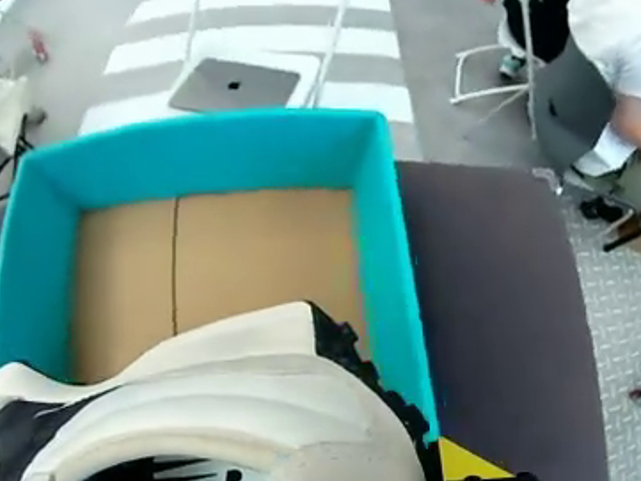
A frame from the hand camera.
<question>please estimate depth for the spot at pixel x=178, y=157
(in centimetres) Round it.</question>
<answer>36 cm</answer>
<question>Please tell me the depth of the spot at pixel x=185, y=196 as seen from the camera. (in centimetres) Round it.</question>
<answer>43 cm</answer>
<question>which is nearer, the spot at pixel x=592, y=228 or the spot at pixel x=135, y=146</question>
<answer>The spot at pixel x=135, y=146</answer>
